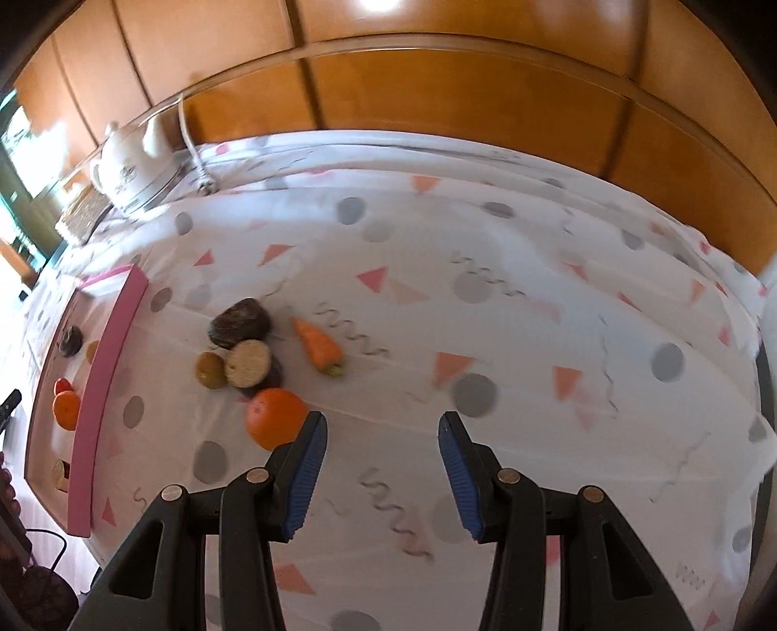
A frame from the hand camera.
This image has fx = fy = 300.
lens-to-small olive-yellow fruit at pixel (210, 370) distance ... 18.2 centimeters
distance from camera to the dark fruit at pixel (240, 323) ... 18.9 centimeters
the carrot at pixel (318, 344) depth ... 19.0 centimeters
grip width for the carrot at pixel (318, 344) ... 2.0 centimeters
